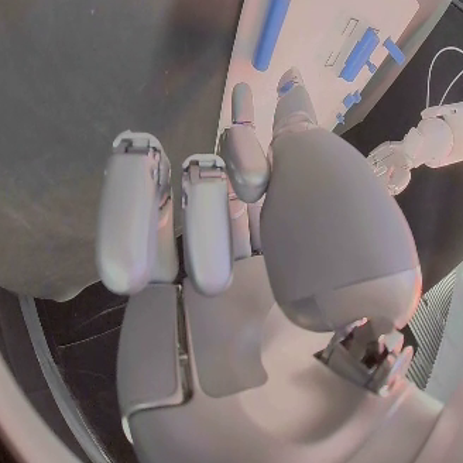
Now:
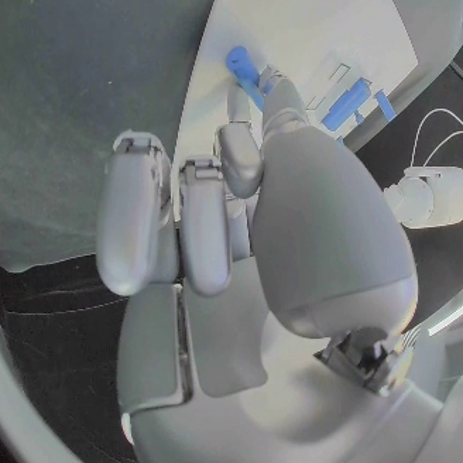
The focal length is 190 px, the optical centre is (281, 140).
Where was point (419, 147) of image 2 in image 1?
[433, 87]
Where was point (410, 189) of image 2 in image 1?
[428, 130]
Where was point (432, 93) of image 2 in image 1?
[439, 33]
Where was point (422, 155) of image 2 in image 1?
[437, 95]
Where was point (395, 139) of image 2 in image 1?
[409, 83]
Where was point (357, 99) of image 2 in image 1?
[368, 48]
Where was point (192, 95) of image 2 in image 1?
[232, 80]
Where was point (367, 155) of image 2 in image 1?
[387, 103]
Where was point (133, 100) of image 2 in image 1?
[182, 98]
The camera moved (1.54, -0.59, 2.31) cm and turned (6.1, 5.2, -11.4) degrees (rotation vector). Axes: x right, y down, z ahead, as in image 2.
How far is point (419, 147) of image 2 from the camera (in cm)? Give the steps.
Same point in image 1: (433, 87)
Lens distortion: too large to triangulate
Depth ≈ 64.1 cm
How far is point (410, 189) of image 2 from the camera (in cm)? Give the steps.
Same point in image 1: (428, 130)
Lens distortion: too large to triangulate
Depth ≈ 34.8 cm
